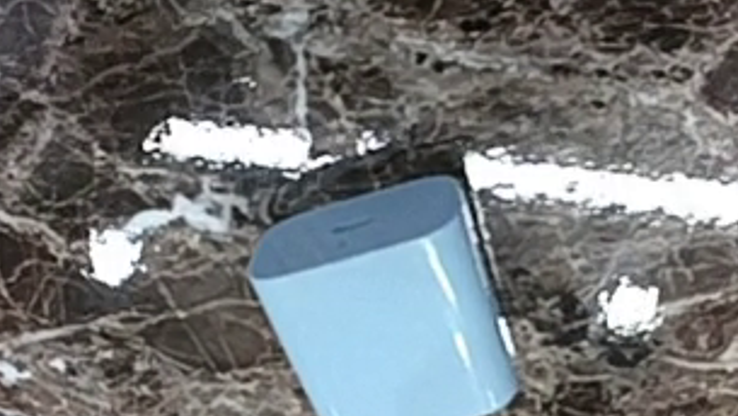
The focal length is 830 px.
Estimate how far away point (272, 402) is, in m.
0.190
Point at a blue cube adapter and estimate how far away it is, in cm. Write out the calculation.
Position in the image: (371, 286)
Edge pixels: (284, 344), (489, 287)
Apparent span = √((489 − 284)² + (344 − 287)²) = 213 px
Physical span ≈ 4.0 cm
Depth = focal length × physical span / apparent span = 830 × 4.0 / 213 = 15.6 cm
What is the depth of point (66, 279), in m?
0.177
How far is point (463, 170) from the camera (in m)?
0.168
